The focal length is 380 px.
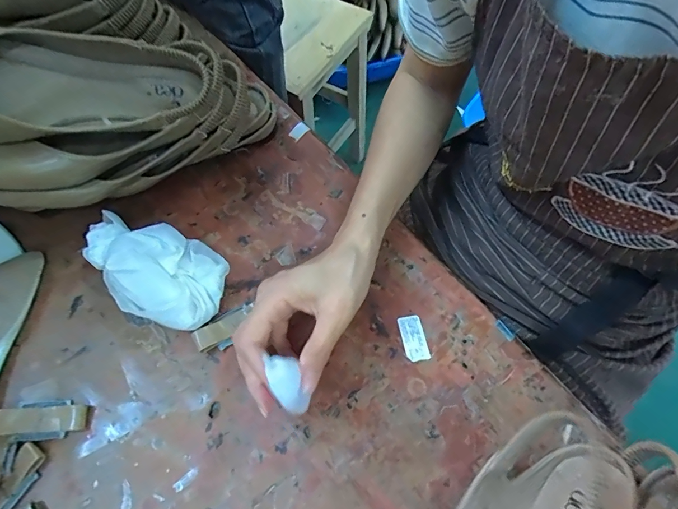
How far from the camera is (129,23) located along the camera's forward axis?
1.269ft

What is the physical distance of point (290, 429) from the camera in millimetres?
307

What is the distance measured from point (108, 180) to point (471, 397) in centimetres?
36.6

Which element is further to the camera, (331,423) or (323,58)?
(323,58)

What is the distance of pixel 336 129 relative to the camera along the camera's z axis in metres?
1.182

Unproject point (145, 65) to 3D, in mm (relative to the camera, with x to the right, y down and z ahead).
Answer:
(-174, -170, 345)

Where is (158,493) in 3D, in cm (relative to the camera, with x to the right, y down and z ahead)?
(-13.7, 18.0, 28.9)

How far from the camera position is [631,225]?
0.265m

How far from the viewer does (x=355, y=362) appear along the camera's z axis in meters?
0.332

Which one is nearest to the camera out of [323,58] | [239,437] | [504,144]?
[504,144]

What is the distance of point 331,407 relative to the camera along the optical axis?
1.037 feet

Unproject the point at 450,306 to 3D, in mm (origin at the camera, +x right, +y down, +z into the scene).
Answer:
(103, 48, 353)

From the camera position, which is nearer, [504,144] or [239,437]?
[504,144]

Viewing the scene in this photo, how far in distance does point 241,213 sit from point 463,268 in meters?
0.246

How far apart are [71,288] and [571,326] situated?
0.473 metres

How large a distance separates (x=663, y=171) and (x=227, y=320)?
33.1 centimetres

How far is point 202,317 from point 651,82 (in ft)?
1.073

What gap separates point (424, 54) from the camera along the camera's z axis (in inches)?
13.24

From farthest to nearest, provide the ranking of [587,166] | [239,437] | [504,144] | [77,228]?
[77,228] → [239,437] → [504,144] → [587,166]

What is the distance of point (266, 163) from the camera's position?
433 mm

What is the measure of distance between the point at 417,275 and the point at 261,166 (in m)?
0.211

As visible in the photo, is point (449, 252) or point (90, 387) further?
point (449, 252)

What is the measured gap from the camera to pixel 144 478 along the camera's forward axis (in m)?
0.294
